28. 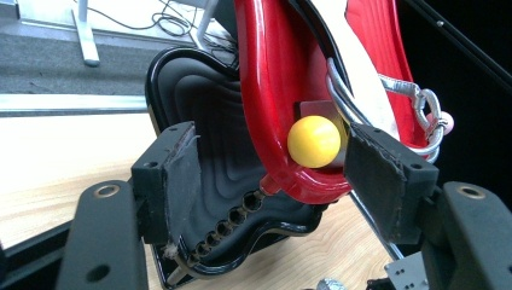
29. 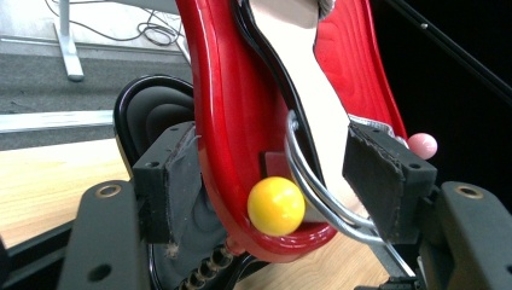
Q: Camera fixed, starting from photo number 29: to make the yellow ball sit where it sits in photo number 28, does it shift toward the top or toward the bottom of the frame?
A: toward the top
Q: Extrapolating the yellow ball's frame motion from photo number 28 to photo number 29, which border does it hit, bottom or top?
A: bottom
